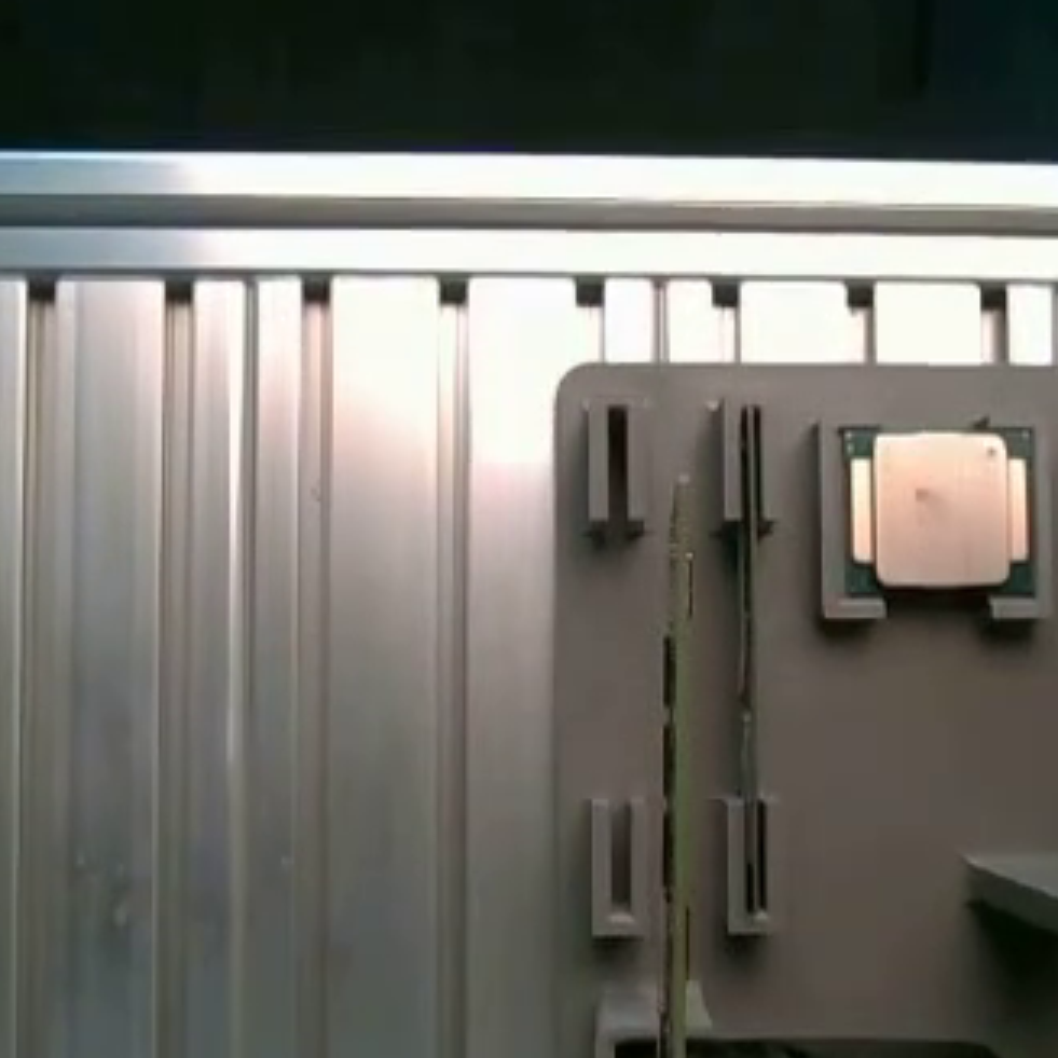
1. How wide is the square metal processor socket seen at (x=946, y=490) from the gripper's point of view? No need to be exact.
Approximately 37 mm.
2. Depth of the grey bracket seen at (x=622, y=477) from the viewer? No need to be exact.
Approximately 348 mm.
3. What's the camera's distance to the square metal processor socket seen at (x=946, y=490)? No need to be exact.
Approximately 351 mm.
